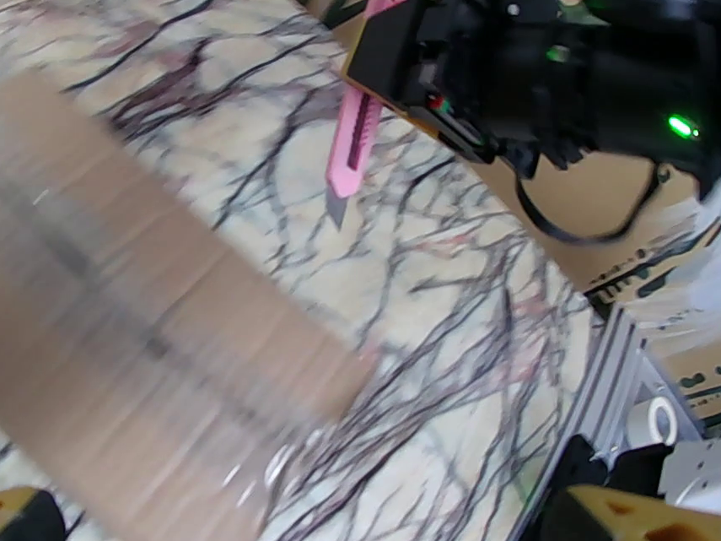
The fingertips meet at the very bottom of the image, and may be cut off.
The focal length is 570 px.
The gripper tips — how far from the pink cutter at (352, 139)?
24.0 cm
